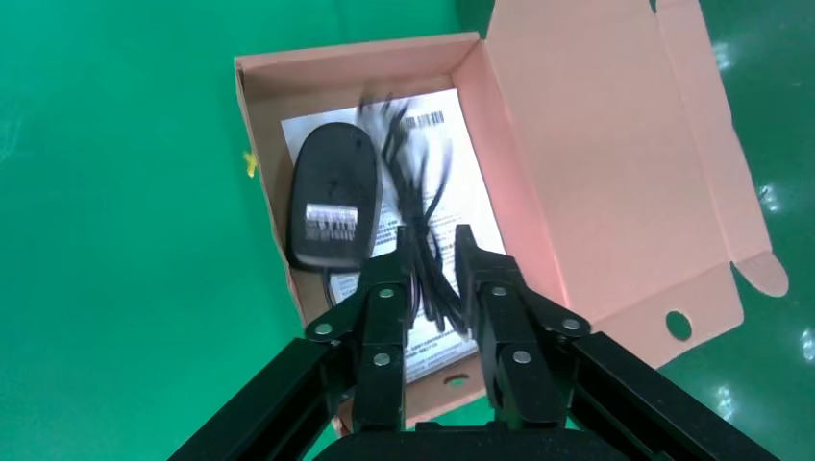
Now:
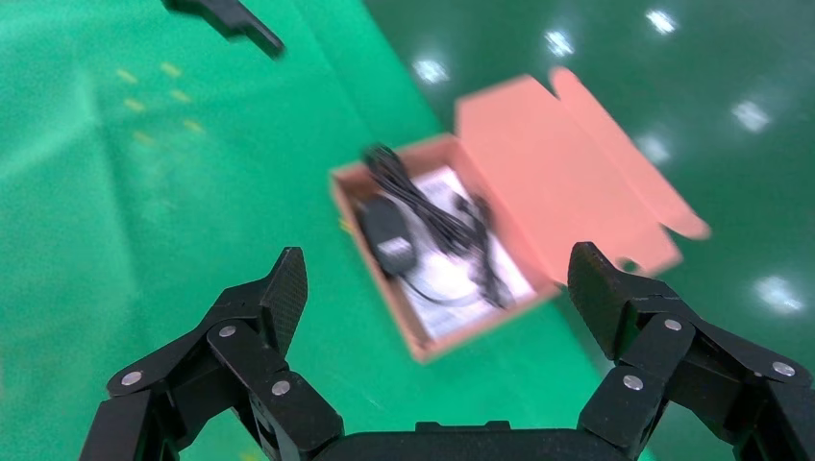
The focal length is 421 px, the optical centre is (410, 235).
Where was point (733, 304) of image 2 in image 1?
[787, 388]
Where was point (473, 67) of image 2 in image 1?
out of view
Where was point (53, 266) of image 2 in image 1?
out of view
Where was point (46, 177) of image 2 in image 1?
out of view
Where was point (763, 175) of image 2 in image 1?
out of view
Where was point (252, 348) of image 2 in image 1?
on the gripper
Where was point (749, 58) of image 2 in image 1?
out of view
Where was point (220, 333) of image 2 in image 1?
on the gripper
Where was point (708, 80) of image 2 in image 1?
out of view
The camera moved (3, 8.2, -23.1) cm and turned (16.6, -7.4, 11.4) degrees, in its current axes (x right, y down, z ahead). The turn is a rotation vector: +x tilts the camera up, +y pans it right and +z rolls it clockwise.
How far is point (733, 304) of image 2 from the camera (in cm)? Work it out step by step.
In image 1: (787, 388)
Lens distortion: small
Corrected for the turn = (787, 388) rotated by (-16.6, 7.4, -11.4) degrees = (1017, 470)
Disparity in x = 1017 - 733 = 284 px
Pixels from centre = 1017 - 410 = 607 px
Depth = (focal length * move right - pixels from centre * move ahead) / disparity = (421 * 3 - 607 * (-23.1)) / 284 = (1263 - (-14021.7)) / 284 = 15284.7 / 284 = 53.8 cm
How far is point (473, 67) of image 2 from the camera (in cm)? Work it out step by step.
In image 1: out of view, so can't triangulate
Depth ~ 71.3 cm
